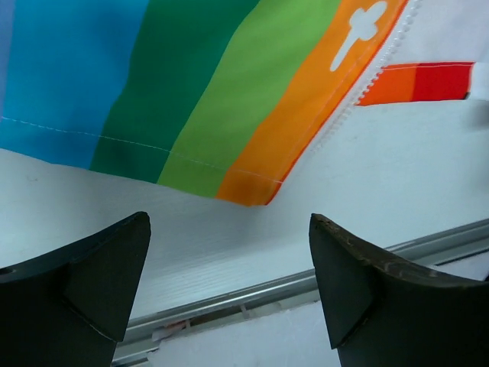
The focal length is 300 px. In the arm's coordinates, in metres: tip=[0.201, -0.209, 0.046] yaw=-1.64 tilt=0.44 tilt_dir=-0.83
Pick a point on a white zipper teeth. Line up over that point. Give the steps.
White zipper teeth: pixel (387, 50)
Going straight down, the gripper lands at: (213, 187)
Error right in the image ≈ 0.097 m
Error up in the image ≈ 0.071 m
Image right, in the arm's axes = (cos(yaw), sin(yaw)) = (cos(-1.64), sin(-1.64)) = (-0.069, -0.998)
Image up, in the arm's axes = (-sin(yaw), cos(yaw)) = (0.998, -0.069)
Move = error right * image right + error up * image up = 0.097 * (-0.069, -0.998) + 0.071 * (0.998, -0.069) = (0.064, -0.102) m
Goal = tip + move = (0.201, -0.209) + (0.064, -0.102) = (0.265, -0.311) m
Distance to move = sqrt(0.064^2 + (-0.102)^2) = 0.120 m
Already lined up (within 0.02 m)? 0.120 >= 0.02, so no
